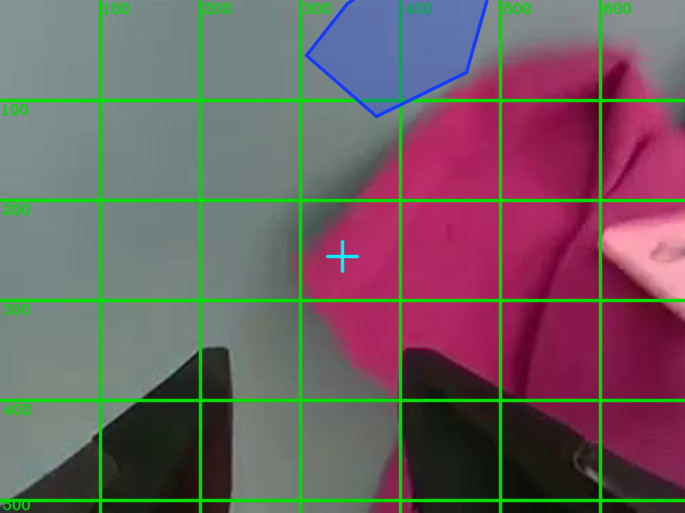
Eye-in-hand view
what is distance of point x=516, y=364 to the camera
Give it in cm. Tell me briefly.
20.5 centimeters or so.
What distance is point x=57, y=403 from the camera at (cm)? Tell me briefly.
Estimated at 13.4 centimeters.
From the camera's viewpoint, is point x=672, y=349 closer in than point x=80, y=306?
No.
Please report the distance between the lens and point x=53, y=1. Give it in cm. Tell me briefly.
11.9 centimeters.
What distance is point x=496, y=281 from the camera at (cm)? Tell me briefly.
The depth is 19.6 centimeters.
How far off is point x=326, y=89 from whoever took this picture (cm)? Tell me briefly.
Roughly 14.4 centimeters from the viewpoint.
